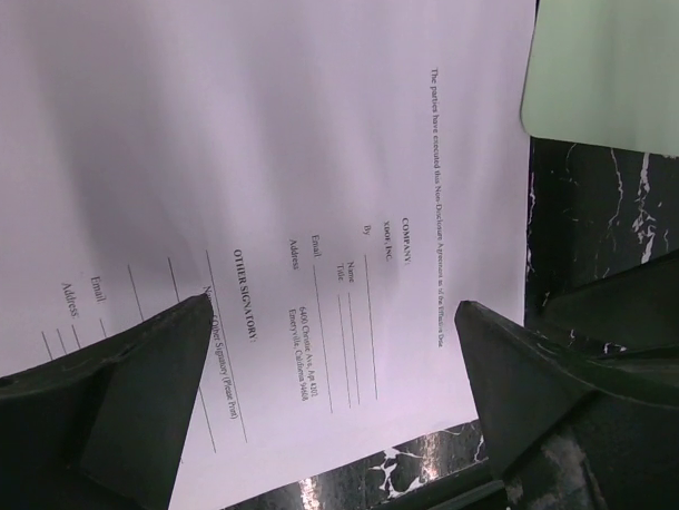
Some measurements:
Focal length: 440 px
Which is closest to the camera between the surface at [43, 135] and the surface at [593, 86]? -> the surface at [43, 135]
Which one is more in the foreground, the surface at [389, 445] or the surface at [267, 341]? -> the surface at [267, 341]
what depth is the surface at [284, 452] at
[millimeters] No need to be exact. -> 192 mm
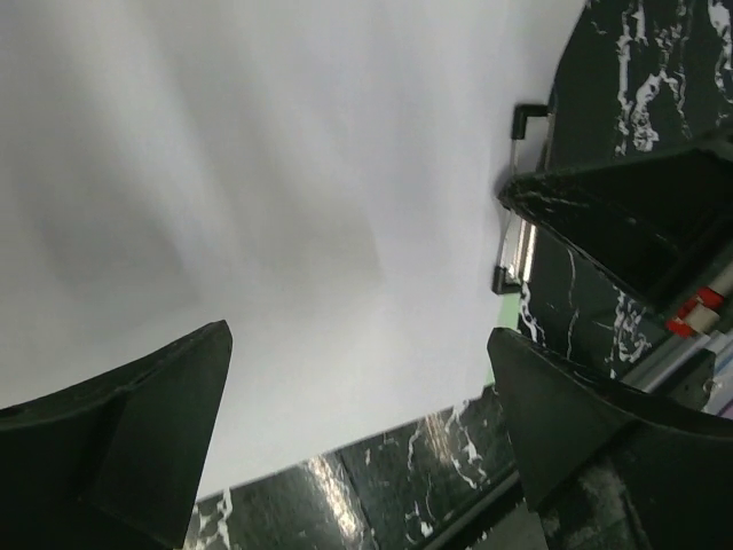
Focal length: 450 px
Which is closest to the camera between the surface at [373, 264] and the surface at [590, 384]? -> the surface at [590, 384]
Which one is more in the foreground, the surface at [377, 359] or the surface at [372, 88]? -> the surface at [372, 88]
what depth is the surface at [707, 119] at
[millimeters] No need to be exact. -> 313 mm
